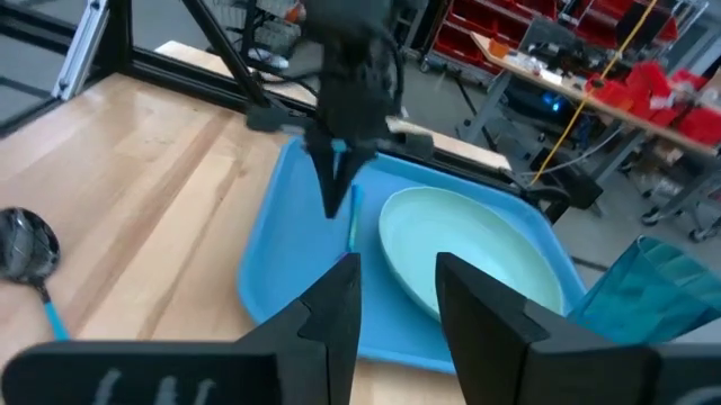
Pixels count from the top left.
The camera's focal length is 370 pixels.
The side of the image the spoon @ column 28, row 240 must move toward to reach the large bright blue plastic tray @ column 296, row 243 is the right.
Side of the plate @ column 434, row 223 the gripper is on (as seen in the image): left
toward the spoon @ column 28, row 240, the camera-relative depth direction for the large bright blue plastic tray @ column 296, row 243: closer
